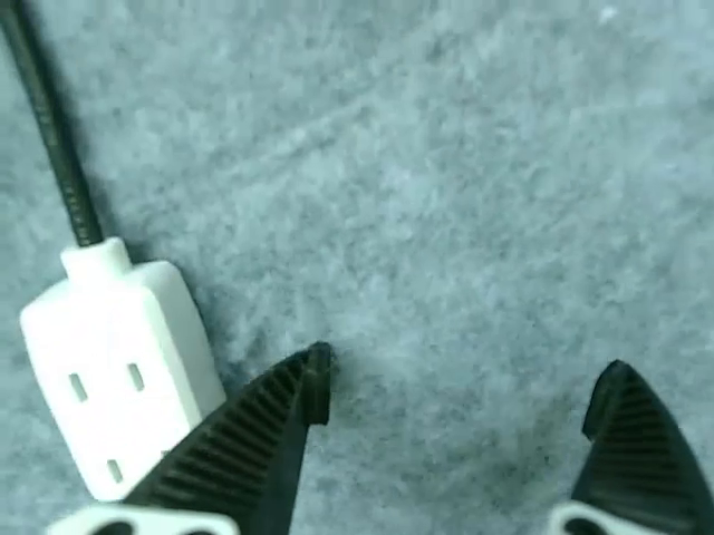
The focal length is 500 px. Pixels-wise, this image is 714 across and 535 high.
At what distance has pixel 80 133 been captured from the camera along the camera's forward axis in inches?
3.98

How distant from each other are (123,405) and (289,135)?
0.068 m

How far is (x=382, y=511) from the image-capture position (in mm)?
147

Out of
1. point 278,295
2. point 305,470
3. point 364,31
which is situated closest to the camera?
point 364,31

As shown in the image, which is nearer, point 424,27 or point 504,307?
point 424,27

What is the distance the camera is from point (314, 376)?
105 millimetres

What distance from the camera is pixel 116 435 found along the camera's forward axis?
11.2 cm

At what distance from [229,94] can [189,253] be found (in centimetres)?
3.6

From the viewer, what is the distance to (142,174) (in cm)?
10.5

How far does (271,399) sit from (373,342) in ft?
0.100

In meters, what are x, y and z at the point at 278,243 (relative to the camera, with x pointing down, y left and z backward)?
(-0.006, 0.020, -0.112)

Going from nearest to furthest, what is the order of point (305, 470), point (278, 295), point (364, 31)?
point (364, 31), point (278, 295), point (305, 470)

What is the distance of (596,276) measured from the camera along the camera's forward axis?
11.7 centimetres

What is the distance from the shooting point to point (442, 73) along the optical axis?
0.324 feet

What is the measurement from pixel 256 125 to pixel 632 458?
9.2cm

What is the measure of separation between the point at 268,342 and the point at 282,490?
3.9 cm

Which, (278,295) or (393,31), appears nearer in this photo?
(393,31)

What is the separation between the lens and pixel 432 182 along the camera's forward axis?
10.7 centimetres

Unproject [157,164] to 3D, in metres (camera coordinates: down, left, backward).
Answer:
(-0.021, 0.044, -0.104)

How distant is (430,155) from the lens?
0.105m

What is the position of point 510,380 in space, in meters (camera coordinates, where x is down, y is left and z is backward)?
(0.028, -0.036, -0.127)

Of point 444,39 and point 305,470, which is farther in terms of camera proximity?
point 305,470

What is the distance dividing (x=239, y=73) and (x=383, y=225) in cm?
4.2
